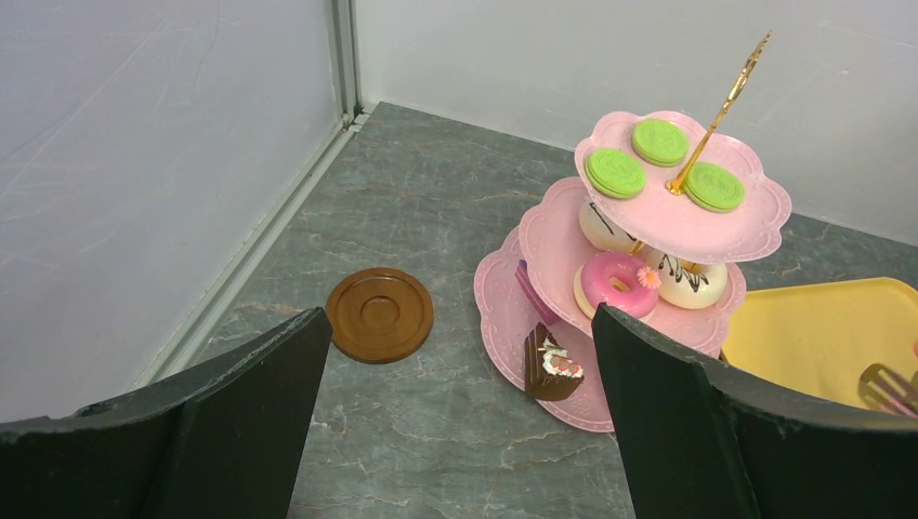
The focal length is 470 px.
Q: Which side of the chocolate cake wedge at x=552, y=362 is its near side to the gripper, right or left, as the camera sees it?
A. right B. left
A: B
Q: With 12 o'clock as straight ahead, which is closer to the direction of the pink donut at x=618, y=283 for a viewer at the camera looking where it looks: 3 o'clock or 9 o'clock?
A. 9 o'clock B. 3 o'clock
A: B
